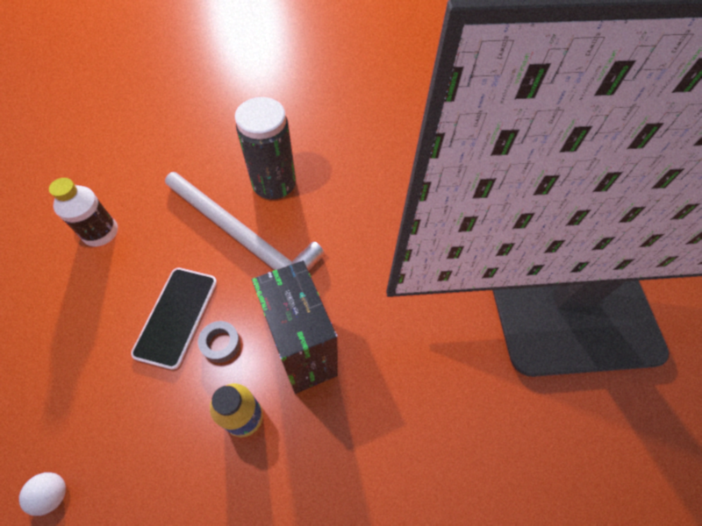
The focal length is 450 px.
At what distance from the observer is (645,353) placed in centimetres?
60.9

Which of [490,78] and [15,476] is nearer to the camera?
[490,78]

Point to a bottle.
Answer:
(82,212)

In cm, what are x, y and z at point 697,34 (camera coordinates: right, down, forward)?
(19.1, -12.6, 24.8)

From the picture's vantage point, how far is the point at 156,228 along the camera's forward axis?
701mm

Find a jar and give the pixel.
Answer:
(266, 146)

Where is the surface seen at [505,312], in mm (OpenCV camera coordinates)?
(218, 70, 634)

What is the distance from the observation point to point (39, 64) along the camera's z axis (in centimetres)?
87.6

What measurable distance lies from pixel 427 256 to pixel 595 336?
331 millimetres

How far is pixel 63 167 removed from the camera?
2.474 feet

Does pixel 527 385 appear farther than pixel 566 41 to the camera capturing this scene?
Yes

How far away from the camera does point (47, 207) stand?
0.71 meters

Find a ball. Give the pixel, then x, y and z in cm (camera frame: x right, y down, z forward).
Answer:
(42, 494), at (-33.5, 25.1, 48.7)

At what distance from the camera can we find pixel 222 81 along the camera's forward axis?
86.3 centimetres

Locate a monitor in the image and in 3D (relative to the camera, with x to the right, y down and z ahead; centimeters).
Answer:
(560, 174), at (16.2, -6.9, 34.8)

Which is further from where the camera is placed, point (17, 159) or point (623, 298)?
point (17, 159)

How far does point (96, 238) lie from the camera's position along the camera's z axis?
66.8 centimetres

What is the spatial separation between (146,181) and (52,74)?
0.35 m

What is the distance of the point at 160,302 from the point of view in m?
0.63

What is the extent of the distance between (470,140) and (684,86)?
13.1cm

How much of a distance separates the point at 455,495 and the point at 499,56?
1.584 ft
